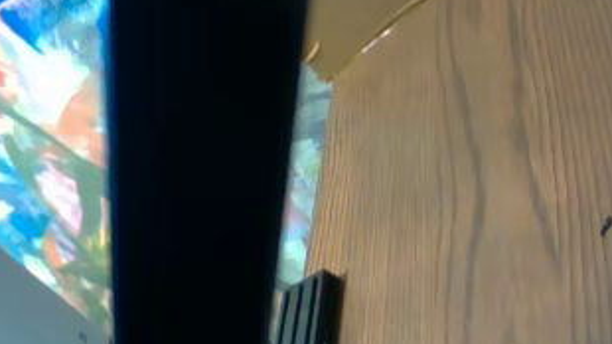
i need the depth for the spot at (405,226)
583mm.
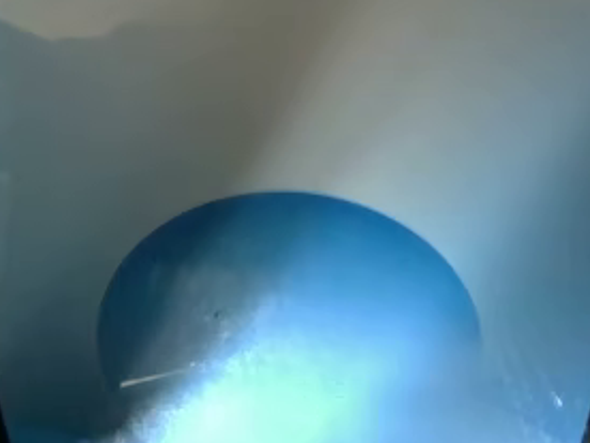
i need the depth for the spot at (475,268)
78mm.
